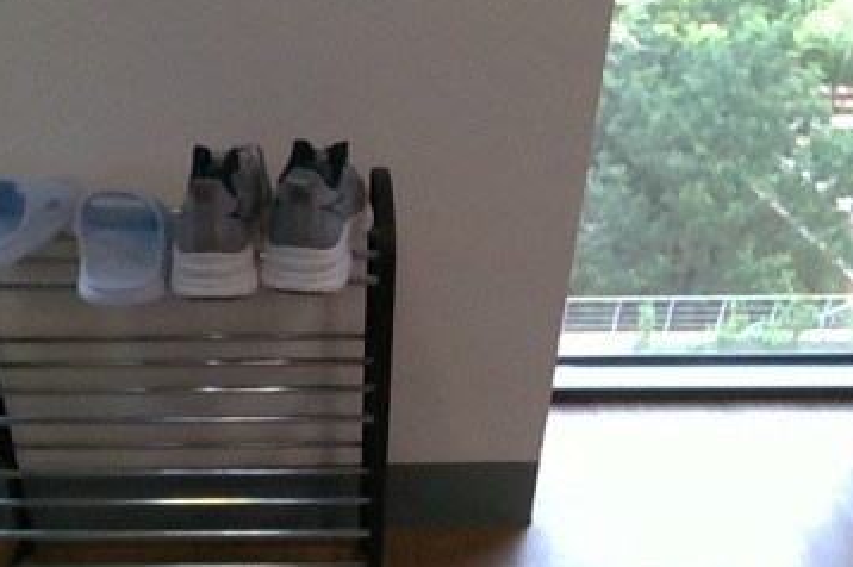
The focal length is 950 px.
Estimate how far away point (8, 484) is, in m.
1.276
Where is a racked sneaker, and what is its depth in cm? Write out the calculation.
Position in the image: (322, 213)
Edges: (309, 291), (329, 147)
Apparent size = sqrt((329 - 309)**2 + (291 - 147)**2) = 145 px
Actual size ~ 14.8 cm
Distance from the camera = focal length * actual size / apparent size = 950 * 14.8 / 145 = 97.0 cm
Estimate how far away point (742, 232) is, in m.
1.550
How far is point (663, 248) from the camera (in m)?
1.566
